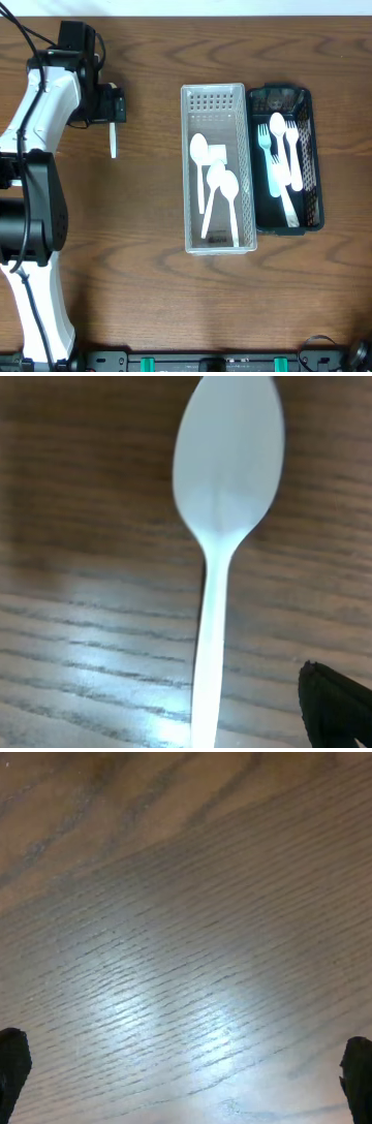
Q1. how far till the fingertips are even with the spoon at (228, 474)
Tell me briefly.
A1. Around 52 mm to go.

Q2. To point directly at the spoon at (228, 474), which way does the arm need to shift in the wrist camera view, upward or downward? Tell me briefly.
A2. Up.

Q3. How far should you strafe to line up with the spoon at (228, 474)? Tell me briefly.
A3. Looks like 33 mm to the right.

